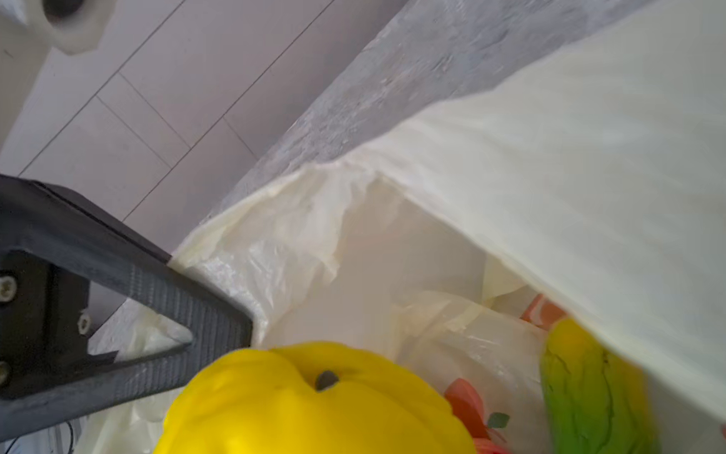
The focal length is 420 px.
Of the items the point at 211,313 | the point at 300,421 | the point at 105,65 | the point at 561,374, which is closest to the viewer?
the point at 300,421

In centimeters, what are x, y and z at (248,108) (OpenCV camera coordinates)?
(-17.1, -15.8, 61.6)

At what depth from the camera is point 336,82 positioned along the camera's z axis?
601mm

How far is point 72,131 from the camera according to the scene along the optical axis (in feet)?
1.628

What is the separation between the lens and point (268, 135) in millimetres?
649

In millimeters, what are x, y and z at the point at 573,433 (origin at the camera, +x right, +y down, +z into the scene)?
(103, 96, 211)

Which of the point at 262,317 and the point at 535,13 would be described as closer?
the point at 262,317

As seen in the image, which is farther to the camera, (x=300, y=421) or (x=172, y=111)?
(x=172, y=111)

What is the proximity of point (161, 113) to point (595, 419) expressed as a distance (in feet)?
1.836

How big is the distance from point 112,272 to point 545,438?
242mm

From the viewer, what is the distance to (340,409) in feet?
0.222

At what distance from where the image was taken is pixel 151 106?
54.0 cm

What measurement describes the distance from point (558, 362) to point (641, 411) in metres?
0.041

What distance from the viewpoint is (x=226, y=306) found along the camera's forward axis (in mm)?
113

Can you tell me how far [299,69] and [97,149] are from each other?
0.974 ft

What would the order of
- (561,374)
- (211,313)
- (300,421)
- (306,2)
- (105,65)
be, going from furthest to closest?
(306,2)
(105,65)
(561,374)
(211,313)
(300,421)

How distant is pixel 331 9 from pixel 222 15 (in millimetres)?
158

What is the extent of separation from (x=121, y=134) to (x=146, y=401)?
0.502 m

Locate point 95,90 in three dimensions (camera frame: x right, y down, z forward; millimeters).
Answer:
(-326, -153, 497)

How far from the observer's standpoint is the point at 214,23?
1.803 feet

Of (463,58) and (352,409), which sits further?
(463,58)

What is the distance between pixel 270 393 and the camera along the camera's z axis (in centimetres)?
6.8

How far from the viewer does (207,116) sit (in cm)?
58.6
